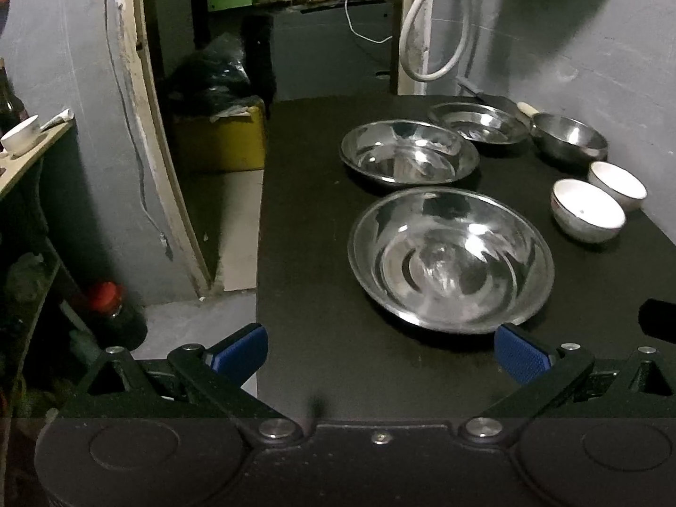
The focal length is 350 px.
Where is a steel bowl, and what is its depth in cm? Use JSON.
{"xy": [443, 257], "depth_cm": 28.5}
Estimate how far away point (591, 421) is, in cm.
5.3
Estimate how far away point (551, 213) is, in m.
0.365
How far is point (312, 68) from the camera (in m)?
1.112
